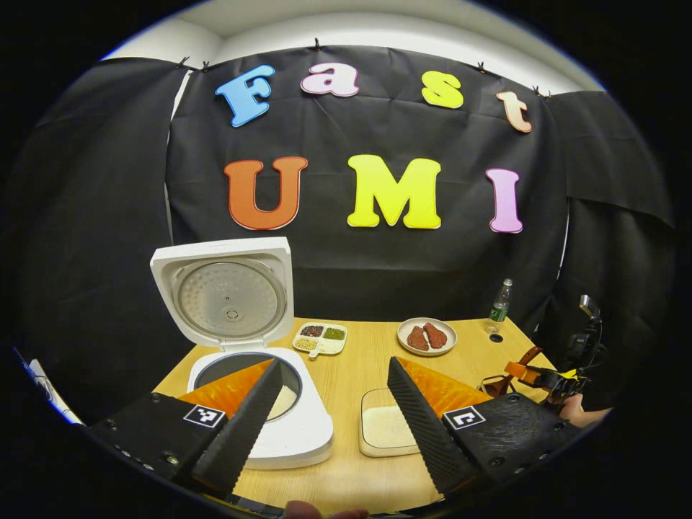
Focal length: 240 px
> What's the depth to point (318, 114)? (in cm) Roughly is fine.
Maybe 66 cm.
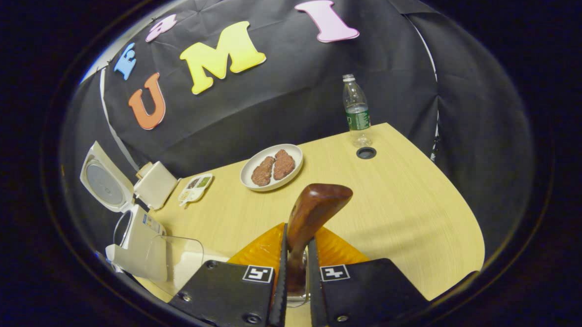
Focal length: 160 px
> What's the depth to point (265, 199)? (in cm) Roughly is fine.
Maybe 37 cm.
